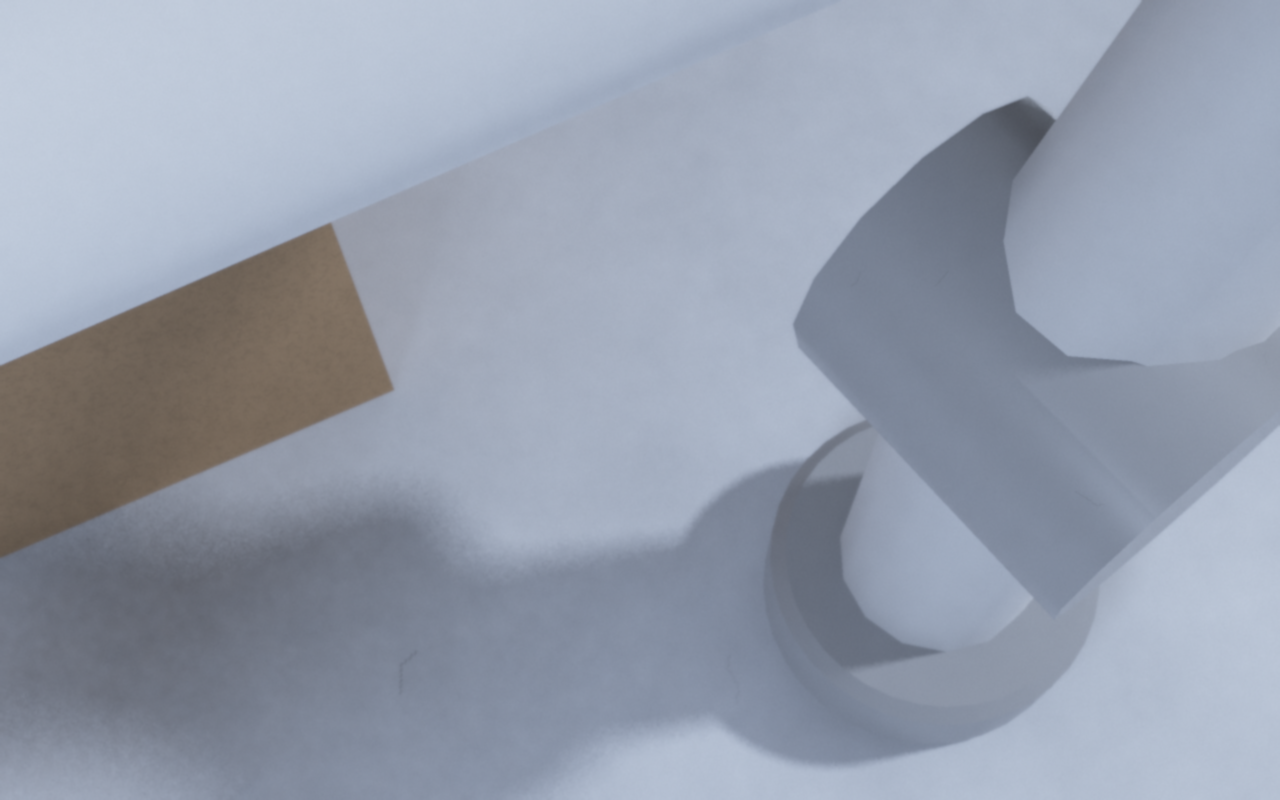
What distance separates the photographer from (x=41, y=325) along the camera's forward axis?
0.149 meters

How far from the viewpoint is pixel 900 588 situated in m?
0.379

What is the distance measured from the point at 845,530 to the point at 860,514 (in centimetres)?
2.9

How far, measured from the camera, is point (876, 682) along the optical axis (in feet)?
1.335

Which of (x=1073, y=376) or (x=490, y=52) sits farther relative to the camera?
(x=1073, y=376)

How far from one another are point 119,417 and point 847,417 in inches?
8.52

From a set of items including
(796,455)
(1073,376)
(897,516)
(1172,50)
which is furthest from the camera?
(796,455)

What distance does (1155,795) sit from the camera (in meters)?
0.429

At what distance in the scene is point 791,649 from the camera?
1.396 ft

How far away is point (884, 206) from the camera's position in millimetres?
282

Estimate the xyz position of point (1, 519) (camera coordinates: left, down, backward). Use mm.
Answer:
(185, 35, -438)

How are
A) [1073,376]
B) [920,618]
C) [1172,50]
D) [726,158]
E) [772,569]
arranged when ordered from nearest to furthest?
1. [1172,50]
2. [1073,376]
3. [920,618]
4. [772,569]
5. [726,158]

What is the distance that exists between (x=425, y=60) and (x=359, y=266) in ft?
1.206

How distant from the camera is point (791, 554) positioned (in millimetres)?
421

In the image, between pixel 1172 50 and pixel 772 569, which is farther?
pixel 772 569

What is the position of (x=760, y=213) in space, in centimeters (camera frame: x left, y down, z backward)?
(-4.0, -6.2, -50.5)

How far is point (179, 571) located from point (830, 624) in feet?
0.642

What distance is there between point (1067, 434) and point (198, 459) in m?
0.286

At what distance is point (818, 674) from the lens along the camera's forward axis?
41.6cm

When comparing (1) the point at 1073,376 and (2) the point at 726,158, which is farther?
(2) the point at 726,158

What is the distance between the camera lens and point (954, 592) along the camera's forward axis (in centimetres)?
36.3

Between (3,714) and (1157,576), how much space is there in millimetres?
342

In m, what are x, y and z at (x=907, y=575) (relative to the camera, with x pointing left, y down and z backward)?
(-0.065, 0.043, -0.369)
